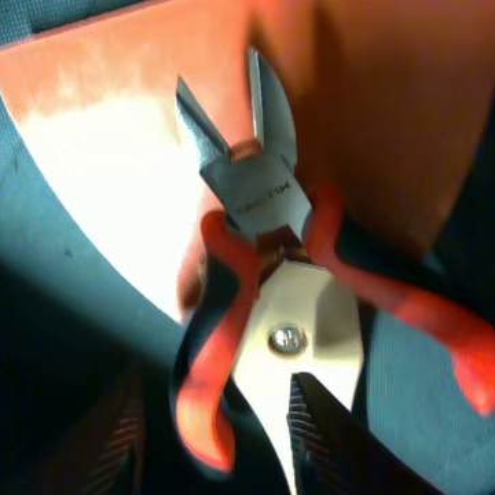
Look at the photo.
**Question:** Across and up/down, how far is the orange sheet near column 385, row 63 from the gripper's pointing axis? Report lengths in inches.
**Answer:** Right 1.2 inches and up 2.7 inches

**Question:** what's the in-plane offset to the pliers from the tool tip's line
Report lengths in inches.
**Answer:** Right 0.3 inches and up 1.8 inches

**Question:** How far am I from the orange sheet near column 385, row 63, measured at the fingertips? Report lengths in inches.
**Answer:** Around 3.0 inches

